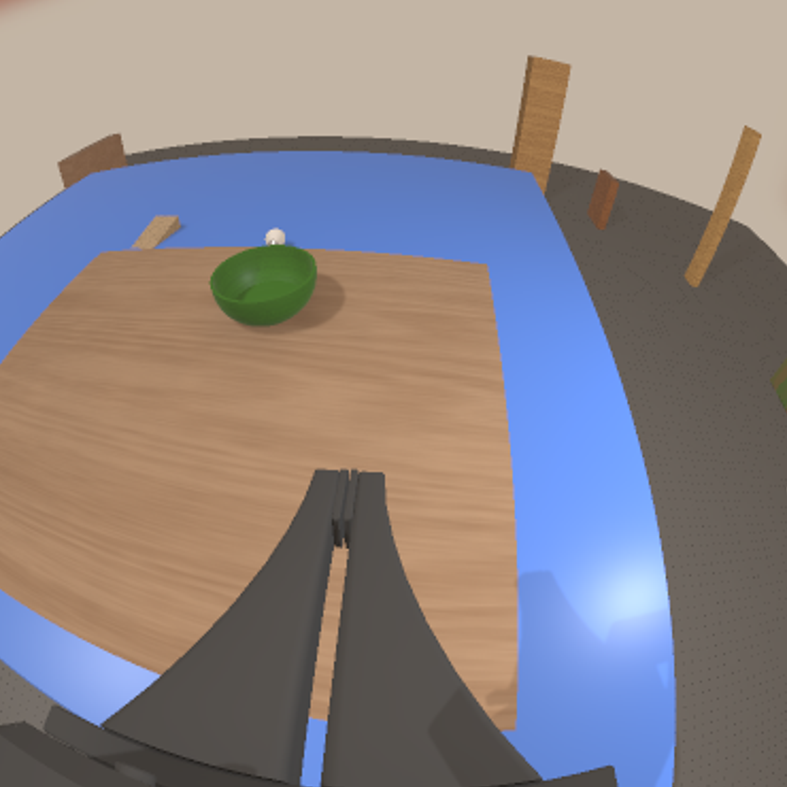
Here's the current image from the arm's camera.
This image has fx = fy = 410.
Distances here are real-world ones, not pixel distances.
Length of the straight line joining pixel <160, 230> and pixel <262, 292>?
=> 24.8 cm
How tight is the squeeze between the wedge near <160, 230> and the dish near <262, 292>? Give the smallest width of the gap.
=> 19.3 cm
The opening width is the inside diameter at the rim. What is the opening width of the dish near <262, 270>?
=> 9.4 cm
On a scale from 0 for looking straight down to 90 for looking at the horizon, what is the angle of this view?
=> 41°
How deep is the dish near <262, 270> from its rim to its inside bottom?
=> 3.5 cm
